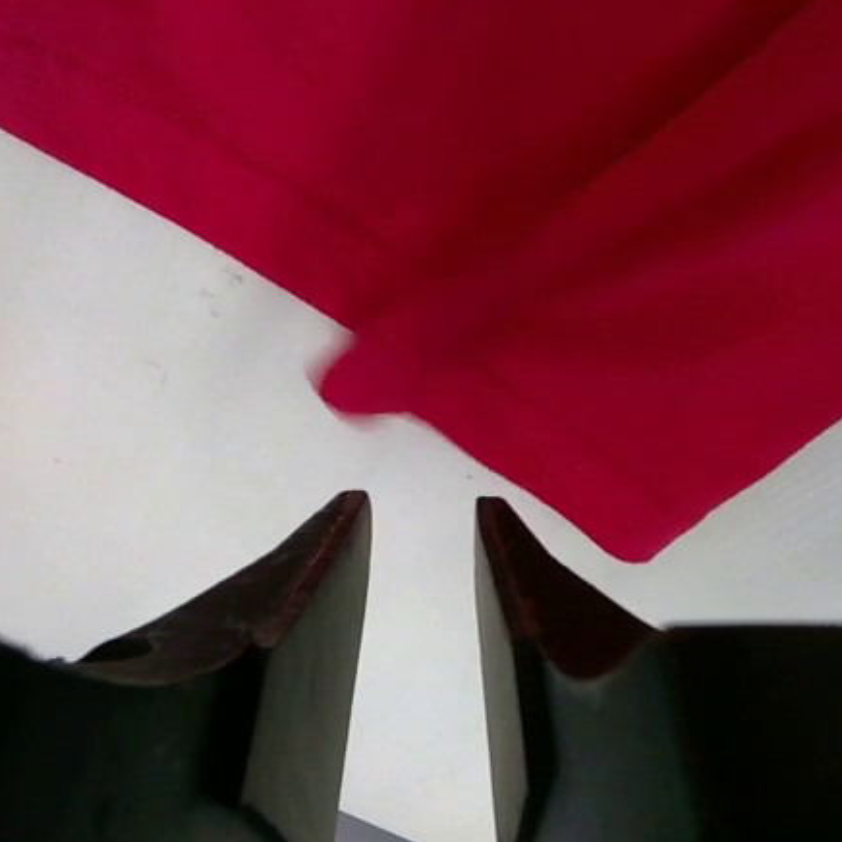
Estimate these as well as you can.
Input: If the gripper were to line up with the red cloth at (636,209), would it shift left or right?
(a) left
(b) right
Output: b
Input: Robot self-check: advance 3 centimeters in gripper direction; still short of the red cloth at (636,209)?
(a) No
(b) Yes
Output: b
